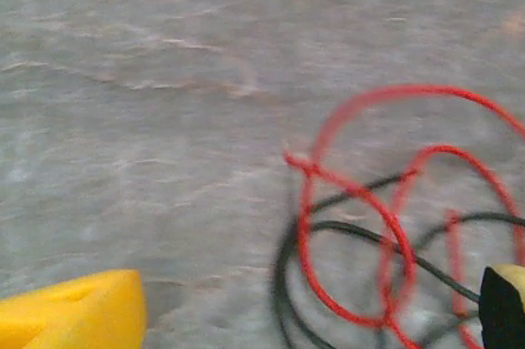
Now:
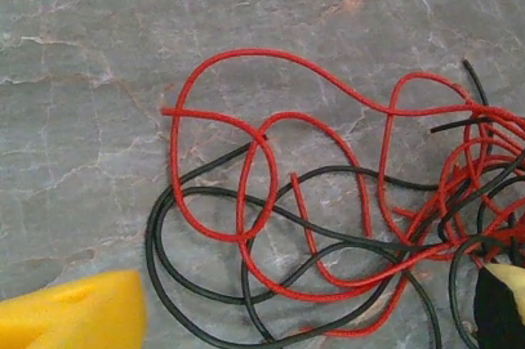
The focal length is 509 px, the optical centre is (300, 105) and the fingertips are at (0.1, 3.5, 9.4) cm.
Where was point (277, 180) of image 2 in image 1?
[423, 223]
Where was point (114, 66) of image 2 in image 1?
[256, 77]
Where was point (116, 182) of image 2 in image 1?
[250, 205]
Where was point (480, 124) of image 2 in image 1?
out of view
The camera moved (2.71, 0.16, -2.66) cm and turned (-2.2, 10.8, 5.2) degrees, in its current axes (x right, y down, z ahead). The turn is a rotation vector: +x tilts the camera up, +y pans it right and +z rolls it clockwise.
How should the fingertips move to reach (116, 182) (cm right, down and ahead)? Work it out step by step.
Same point in image 1: (250, 205)
Lens distortion: small
Corrected for the turn = (250, 205) rotated by (2.2, -10.8, -5.2) degrees = (160, 197)
Parallax in x = 160 - 116 = 44 px
Pixels from centre = 160 - 300 = -140 px
Depth = (focal length * move right - pixels from centre * move ahead) / parallax = (509 * 2.71 - (-140) * (-2.66)) / 44 = (1379.39 - 372.4) / 44 = 1006.99 / 44 = 22.9 cm
Right of the camera = (x - centre x) * depth / focal length = (116 - 300) * 22.9 / 509 = -8.3 cm
Down from the camera = (y - centre y) * depth / focal length = (182 - 105) * 22.9 / 509 = 3.5 cm
From the fingertips = (right, down, depth) - fingertips = (-8.3, 3.5, 22.9) - (0.1, 3.5, 9.4) = (-8.4, 0.0, 13.5) cm
If I closed now, would that point be between the fingertips? no
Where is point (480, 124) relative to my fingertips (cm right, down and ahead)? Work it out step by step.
Same point in image 1: out of view, so can't triangulate
Depth by eye: about 31.3 cm
Right of the camera = (x - centre x) * depth / focal length = (480 - 300) * 31.3 / 509 = 11.1 cm
Down from the camera = (y - centre y) * depth / focal length = (124 - 105) * 31.3 / 509 = 1.2 cm
From the fingertips = (right, down, depth) - fingertips = (11.1, 1.2, 31.3) - (0.1, 3.5, 9.4) = (11.0, -2.3, 21.9) cm
If I closed now, would that point be between the fingertips? no
